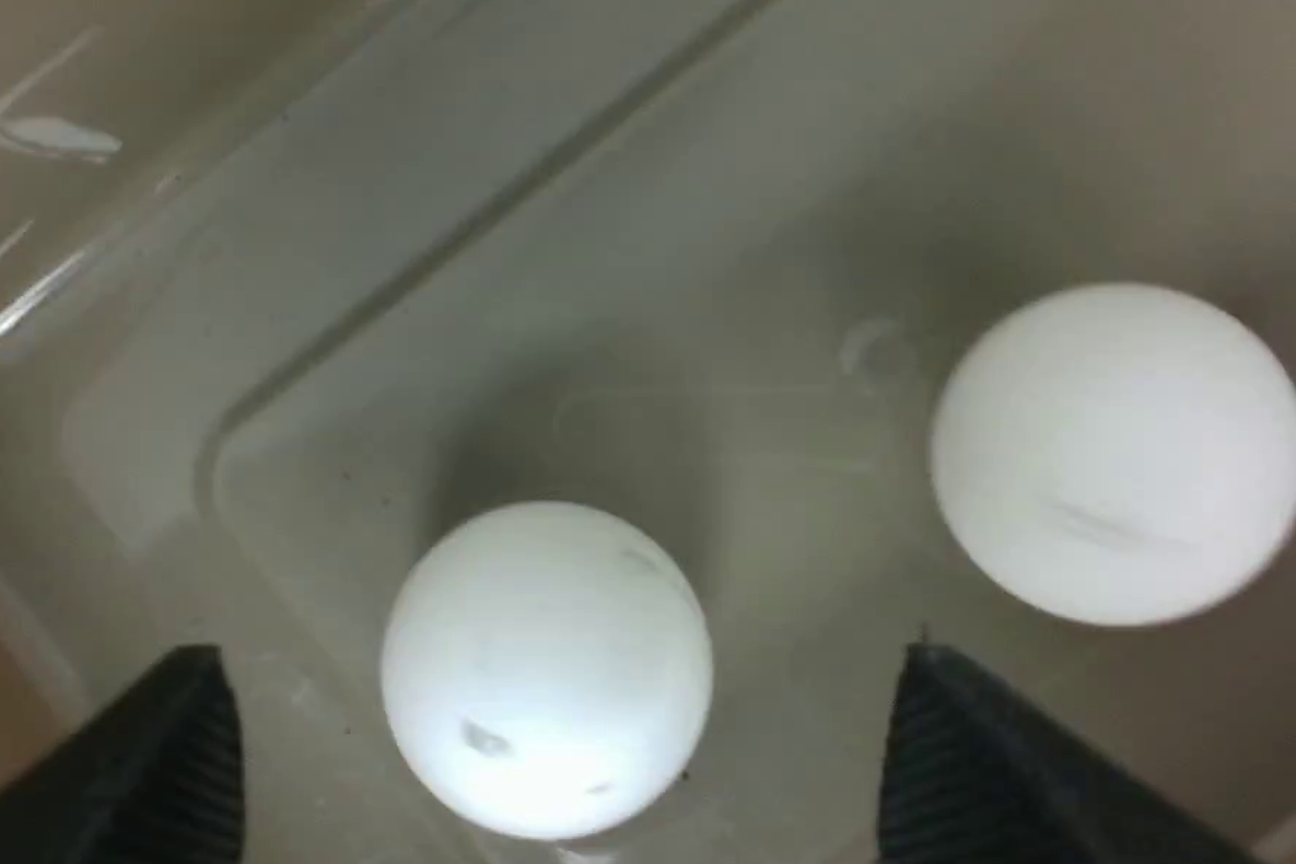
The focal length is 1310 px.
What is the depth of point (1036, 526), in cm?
13.3
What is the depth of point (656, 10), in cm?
17.2
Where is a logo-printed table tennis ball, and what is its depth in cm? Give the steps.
Pixel: (1118, 456)
Opposite edges: (1120, 285), (1120, 625)
Apparent span = 625 − 285 = 340 px
True span ≈ 3.5 cm
Distance = focal length × true span / apparent span = 1310 × 3.5 / 340 = 13.5 cm
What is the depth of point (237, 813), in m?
0.116
